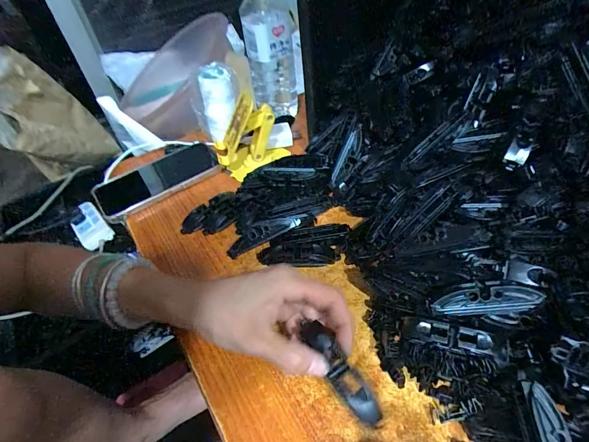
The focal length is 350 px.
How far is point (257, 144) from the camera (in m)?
0.44
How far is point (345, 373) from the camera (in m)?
0.23
